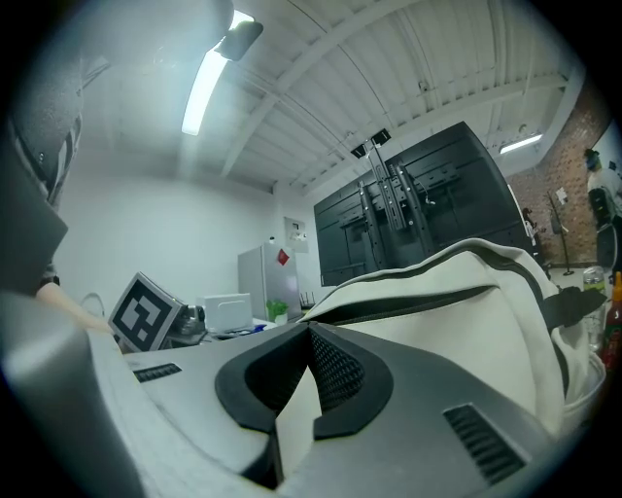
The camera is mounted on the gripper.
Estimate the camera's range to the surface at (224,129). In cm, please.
141.3
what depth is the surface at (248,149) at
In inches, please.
71.2
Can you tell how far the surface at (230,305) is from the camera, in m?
0.840
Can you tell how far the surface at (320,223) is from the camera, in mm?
1171
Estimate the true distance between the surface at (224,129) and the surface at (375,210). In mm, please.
2061
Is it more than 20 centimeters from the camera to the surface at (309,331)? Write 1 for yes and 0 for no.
0
